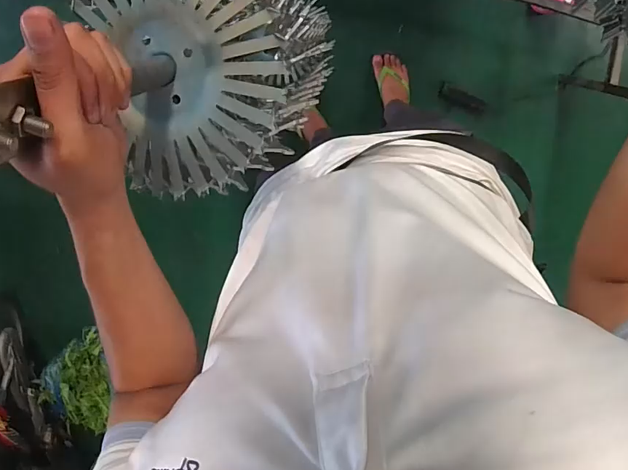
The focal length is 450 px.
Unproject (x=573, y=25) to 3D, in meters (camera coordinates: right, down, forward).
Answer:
(0.906, -0.707, 1.243)

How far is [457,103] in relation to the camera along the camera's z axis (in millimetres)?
1376

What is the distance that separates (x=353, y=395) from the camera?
0.194 meters

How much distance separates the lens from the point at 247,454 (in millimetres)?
195

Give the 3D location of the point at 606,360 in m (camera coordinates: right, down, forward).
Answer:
(0.127, 0.063, 0.165)

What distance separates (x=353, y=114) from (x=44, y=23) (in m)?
1.295

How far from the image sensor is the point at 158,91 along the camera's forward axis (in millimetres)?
333

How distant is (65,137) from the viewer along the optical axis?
17.2 centimetres

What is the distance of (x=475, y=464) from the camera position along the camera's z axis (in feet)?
0.504

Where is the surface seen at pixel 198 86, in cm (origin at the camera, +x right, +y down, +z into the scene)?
(-9.3, -11.3, 33.0)

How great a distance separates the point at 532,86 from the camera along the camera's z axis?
1.362 metres

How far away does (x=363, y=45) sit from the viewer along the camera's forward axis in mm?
1286

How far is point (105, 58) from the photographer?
19.9 centimetres
